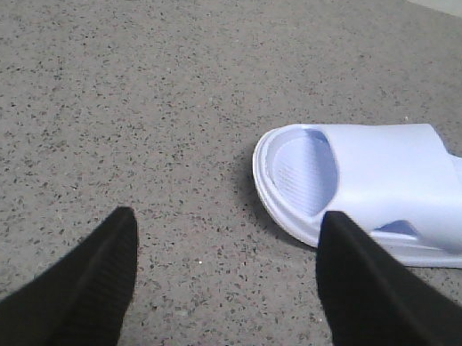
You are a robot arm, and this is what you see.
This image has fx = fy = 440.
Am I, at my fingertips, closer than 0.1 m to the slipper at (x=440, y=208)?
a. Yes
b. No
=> b
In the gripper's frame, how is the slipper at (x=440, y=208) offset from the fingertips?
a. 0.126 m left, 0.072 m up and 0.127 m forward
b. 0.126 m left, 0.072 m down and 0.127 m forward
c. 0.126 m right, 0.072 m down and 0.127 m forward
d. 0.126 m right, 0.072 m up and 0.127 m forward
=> c
